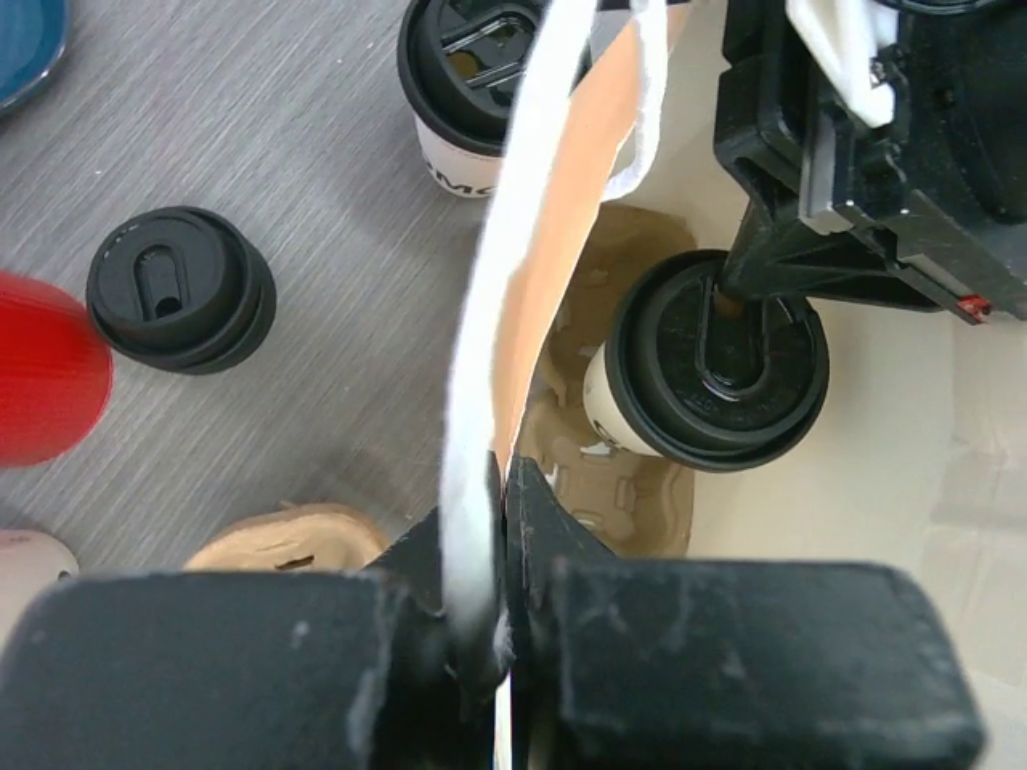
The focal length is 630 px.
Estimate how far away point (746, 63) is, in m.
0.129
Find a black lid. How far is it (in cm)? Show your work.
Pixel: (180, 289)
Opposite edges: (181, 207), (181, 371)
Apparent size = 371 - 207 = 164 px
Real size ≈ 8.5 cm
Depth = focal length × real size / apparent size = 630 × 8.5 / 164 = 32.7 cm
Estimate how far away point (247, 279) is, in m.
0.330
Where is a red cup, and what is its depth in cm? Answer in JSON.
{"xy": [55, 361], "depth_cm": 29.8}
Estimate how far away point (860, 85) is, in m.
0.109
